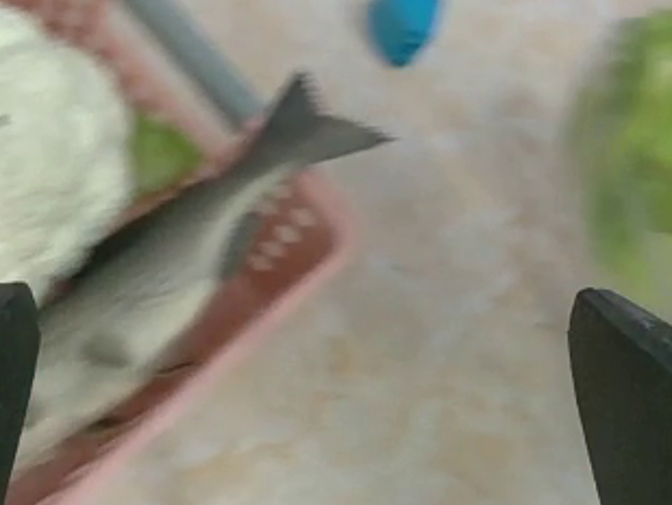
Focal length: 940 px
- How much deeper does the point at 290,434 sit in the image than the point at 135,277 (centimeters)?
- 7.4 cm
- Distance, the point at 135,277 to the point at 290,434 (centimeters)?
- 11.4 cm
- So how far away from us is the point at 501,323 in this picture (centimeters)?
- 47.8 cm
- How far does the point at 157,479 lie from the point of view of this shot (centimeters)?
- 38.4 cm
